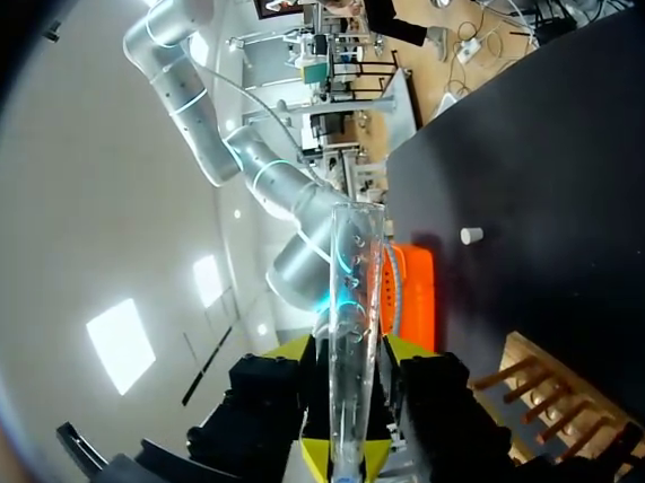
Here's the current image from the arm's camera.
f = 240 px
[request] From the camera's viewpoint, is the surface at 489,117 closer in than the surface at 177,392? (yes/no)
[reply] yes
[request] Distance between the surface at 243,312 and the surface at 202,213 please
[reply] Around 1.79 m, point to point.
[request] How far does the camera sit from the surface at 202,213?
[reply] That's 3.18 m.
[request] How far is the surface at 220,89 located from the surface at 177,392?
[reply] Just about 4.79 m.
[request] Please identify which of the surface at 188,396 and the surface at 220,89 is nearest the camera.
[reply] The nearer one is the surface at 188,396.
[request] So which is further, the surface at 188,345 or the surface at 243,312?
[reply] I'd go with the surface at 243,312.
